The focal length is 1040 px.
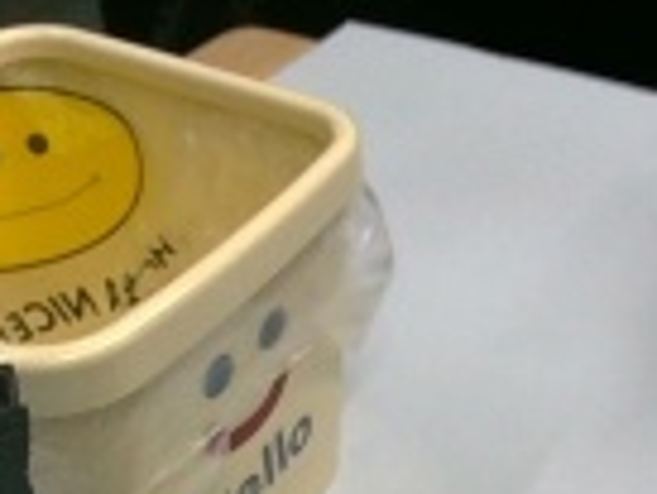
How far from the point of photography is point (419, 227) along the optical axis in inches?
22.70

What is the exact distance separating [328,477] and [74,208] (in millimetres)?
146

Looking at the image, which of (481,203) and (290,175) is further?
(481,203)

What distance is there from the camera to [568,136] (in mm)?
663

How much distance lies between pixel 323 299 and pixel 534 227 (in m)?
0.26

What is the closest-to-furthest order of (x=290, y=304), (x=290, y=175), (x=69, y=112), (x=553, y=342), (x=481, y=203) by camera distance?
(x=290, y=304) → (x=290, y=175) → (x=69, y=112) → (x=553, y=342) → (x=481, y=203)

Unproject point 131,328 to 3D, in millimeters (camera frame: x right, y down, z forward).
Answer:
(-48, 21, 265)

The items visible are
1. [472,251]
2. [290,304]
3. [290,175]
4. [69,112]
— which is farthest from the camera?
[472,251]

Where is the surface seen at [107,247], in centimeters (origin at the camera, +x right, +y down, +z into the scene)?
(-8.7, 0.1, 43.3)

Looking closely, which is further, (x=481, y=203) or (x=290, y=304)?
(x=481, y=203)

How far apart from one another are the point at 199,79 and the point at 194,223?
61mm

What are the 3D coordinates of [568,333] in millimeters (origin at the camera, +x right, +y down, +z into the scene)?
(116, 42, 494)

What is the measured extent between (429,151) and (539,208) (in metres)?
0.09

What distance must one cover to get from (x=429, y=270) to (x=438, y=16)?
96.7 cm

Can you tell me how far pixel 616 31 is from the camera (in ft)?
4.31

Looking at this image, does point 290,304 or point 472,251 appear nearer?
point 290,304

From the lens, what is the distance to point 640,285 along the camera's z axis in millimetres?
525

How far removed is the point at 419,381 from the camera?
1.535 feet

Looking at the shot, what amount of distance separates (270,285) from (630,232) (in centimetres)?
31.1

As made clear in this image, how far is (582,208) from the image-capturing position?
58.9 centimetres

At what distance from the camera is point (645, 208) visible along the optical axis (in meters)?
0.59

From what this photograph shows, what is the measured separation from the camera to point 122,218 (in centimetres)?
42.8

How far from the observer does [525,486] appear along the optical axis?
1.346ft
